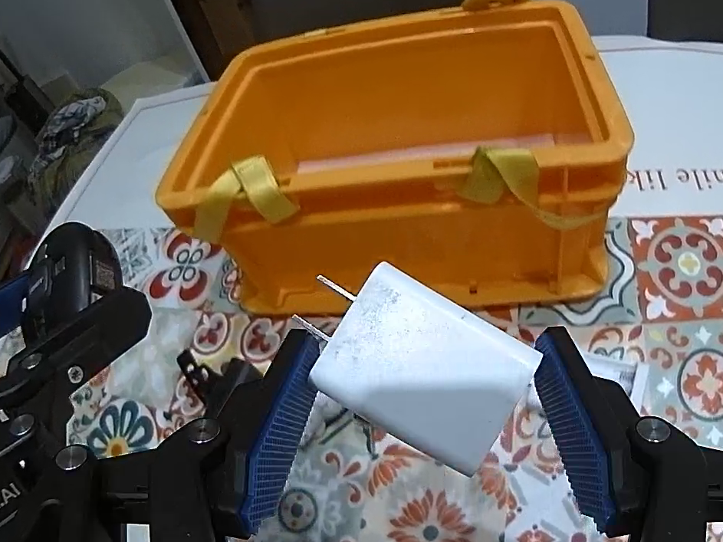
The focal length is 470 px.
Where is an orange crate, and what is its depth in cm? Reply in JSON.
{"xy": [370, 118], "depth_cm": 42.8}
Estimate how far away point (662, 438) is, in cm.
6.9
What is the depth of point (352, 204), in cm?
26.6
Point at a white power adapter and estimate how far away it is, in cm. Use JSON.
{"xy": [409, 360], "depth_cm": 10.5}
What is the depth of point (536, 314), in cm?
33.5
